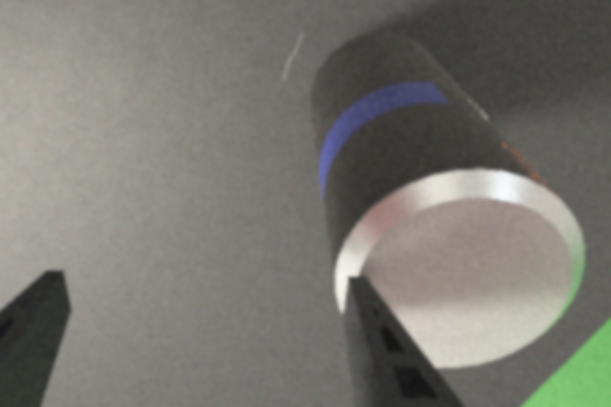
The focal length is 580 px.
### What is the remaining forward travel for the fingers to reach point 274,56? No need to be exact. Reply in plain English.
Projected onto the approach axis, the distance from the fingertips to point 274,56 comes to 14cm.

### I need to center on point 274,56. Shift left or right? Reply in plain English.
To bring the tool in line with point 274,56, nudge it right.

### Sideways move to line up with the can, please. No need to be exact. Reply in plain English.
Relative to the jaws, the side-to-side position of the can is 5cm right.

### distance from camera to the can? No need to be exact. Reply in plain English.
The can sits 12cm from the camera.

